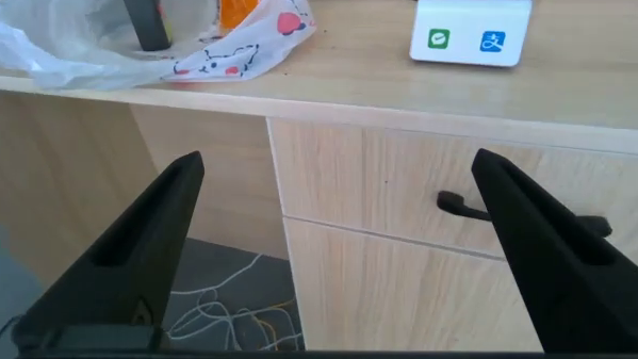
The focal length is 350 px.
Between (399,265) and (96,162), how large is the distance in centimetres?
93.4

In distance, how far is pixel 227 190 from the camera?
3.345 feet

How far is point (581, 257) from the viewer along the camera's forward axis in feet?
0.276

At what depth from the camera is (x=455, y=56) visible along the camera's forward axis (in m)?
0.275

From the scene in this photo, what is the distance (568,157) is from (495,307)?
181 millimetres

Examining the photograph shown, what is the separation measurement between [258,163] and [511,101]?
73.0 centimetres

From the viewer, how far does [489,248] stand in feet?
0.907

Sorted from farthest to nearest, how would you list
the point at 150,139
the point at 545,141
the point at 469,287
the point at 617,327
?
1. the point at 150,139
2. the point at 469,287
3. the point at 545,141
4. the point at 617,327

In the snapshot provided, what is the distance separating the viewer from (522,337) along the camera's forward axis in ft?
1.137

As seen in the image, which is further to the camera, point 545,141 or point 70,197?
point 70,197

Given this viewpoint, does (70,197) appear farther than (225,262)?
No

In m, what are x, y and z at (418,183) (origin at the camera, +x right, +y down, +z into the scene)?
(0.071, 0.003, 0.248)

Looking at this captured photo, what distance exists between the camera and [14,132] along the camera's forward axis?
2.455 feet

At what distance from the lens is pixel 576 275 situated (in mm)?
74

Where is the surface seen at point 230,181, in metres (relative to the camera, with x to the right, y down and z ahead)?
(-0.251, 0.007, 0.989)

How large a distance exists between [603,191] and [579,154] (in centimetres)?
3.5

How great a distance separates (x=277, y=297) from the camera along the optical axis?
1.102 meters

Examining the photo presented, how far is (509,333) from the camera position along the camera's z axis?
1.143 feet

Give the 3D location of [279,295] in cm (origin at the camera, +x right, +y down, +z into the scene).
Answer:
(-12.5, 37.0, 110.6)

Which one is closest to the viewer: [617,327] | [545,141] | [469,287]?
[617,327]

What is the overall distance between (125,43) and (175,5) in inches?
3.86

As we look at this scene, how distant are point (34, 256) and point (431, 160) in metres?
1.019
